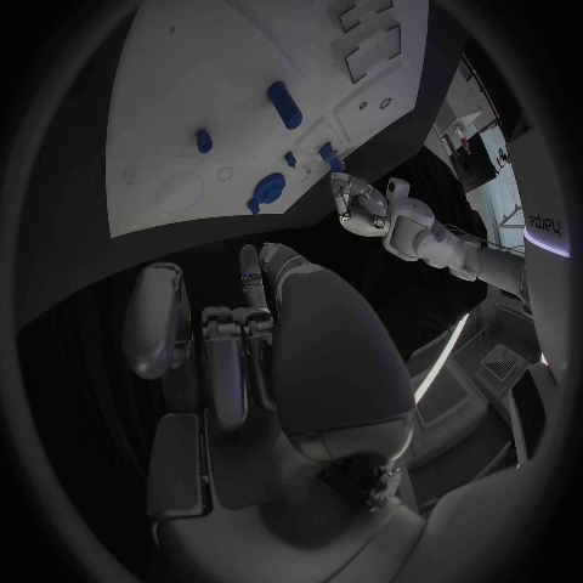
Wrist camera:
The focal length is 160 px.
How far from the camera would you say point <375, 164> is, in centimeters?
43

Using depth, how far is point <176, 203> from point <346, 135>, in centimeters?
28

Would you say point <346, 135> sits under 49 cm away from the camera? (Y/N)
Y

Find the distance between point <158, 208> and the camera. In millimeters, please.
156

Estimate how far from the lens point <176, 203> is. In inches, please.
7

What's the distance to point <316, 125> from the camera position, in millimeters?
179

